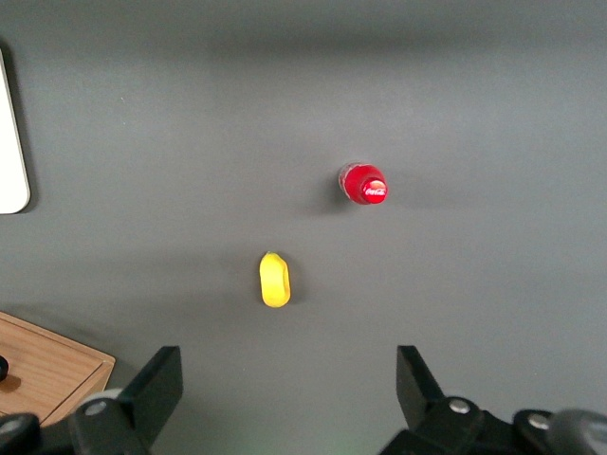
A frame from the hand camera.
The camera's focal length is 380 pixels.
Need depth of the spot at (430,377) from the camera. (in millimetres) 118 mm
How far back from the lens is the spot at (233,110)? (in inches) 22 in
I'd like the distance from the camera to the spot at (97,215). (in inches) 23 in
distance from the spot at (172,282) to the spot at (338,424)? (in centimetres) 38 cm
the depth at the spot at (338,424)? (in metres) 0.67 m
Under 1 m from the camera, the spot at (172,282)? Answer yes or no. yes
